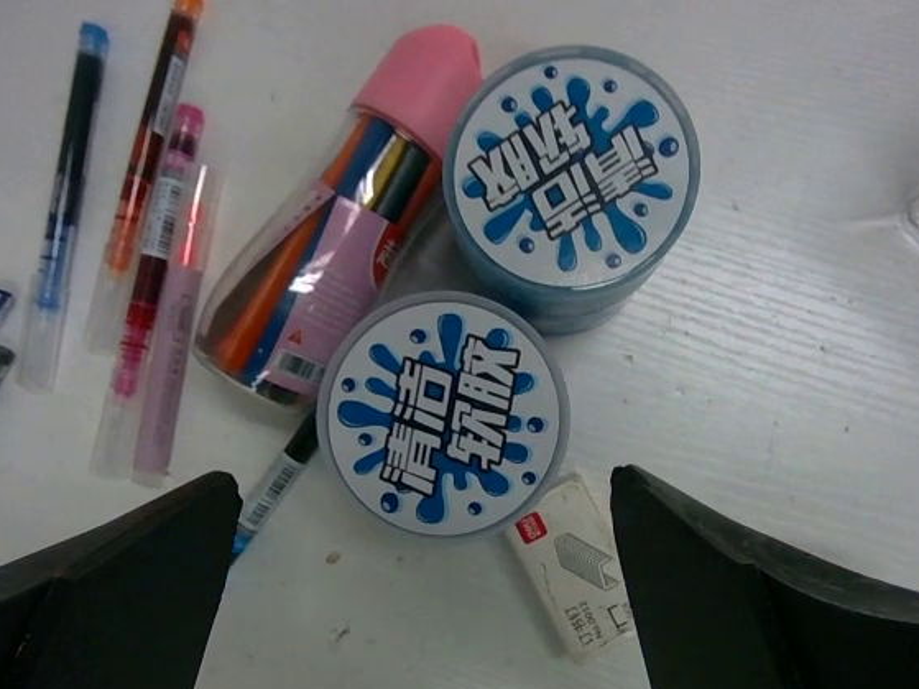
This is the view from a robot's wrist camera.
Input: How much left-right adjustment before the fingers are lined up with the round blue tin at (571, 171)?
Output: 3.7 cm to the right
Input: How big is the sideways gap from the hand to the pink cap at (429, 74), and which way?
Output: 0.1 cm to the right
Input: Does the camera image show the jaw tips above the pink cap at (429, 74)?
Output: no
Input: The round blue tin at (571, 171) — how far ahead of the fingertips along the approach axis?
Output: around 6.5 cm
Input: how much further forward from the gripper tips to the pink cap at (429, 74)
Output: around 12.0 cm
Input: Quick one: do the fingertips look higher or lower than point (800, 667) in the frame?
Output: higher
